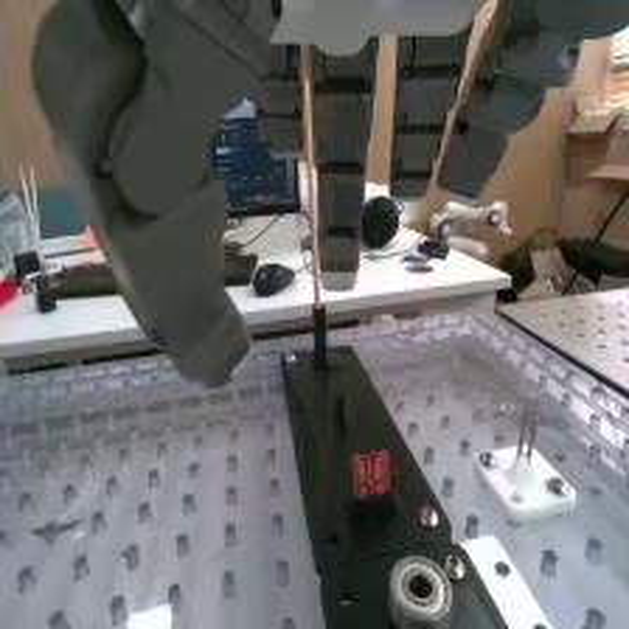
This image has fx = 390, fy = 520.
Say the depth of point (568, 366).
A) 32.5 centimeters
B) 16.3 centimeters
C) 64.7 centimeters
A) 32.5 centimeters
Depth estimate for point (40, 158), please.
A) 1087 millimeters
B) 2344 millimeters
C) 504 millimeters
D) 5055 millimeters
B) 2344 millimeters
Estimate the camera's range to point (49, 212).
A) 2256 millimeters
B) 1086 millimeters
A) 2256 millimeters
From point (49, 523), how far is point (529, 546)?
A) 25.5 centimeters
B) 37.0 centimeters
A) 25.5 centimeters
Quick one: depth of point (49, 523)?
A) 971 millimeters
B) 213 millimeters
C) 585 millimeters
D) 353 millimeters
B) 213 millimeters
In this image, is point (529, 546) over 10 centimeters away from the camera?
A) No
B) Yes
B) Yes
